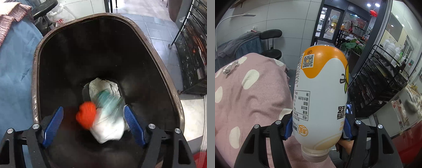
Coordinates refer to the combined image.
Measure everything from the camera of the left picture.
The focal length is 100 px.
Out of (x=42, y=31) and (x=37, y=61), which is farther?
(x=42, y=31)

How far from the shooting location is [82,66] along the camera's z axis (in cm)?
32.9

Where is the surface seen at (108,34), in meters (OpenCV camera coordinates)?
(0.014, -0.122, 0.223)

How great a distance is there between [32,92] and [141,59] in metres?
0.20

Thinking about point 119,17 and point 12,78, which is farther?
point 119,17

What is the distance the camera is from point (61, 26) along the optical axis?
0.571 feet

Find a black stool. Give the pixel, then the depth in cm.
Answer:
(44, 8), 47.0 cm

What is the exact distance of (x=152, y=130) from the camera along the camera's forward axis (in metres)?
0.07

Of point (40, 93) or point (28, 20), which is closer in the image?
point (40, 93)

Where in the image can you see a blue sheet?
(9, 82)

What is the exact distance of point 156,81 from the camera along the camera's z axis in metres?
0.15

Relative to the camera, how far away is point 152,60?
14.0 centimetres

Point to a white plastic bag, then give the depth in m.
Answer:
(62, 18), 0.758 m

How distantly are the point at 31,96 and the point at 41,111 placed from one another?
0.174 ft

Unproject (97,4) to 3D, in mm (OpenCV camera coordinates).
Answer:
(-36, -834, 788)

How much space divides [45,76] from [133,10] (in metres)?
1.74

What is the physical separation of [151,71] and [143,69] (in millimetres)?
29

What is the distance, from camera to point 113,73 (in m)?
0.41

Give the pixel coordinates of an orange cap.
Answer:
(87, 116)

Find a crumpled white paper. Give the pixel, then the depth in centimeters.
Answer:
(103, 86), 41.3 centimeters

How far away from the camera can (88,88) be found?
0.44 meters

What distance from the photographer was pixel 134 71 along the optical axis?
0.23m

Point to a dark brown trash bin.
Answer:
(172,90)
